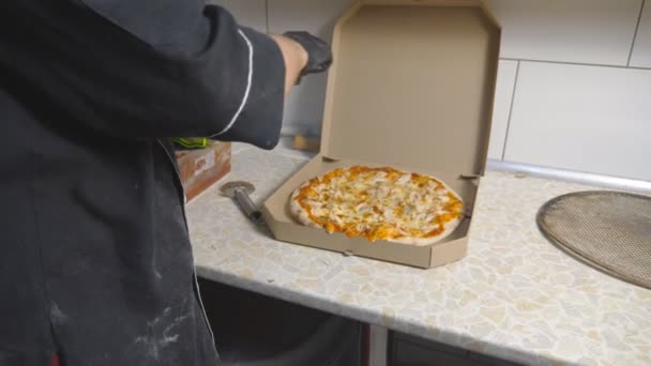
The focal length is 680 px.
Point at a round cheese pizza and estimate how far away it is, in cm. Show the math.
Pixel: (378, 204)
Edges: (290, 198), (462, 213)
Size in pixels = √((462 - 290)² + (213 - 198)²) = 173 px
Actual size ≈ 32.4 cm
Depth = focal length × actual size / size in pixels = 680 × 32.4 / 173 = 127.4 cm
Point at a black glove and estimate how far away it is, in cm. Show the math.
Pixel: (313, 52)
Edges: (300, 32), (323, 71)
Size in pixels = √((323 - 300)² + (71 - 32)²) = 45 px
Actual size ≈ 6.8 cm
Depth = focal length × actual size / size in pixels = 680 × 6.8 / 45 = 102.8 cm
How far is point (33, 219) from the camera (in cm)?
83.7
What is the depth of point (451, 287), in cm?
108.8
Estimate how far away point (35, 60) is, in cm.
75.7
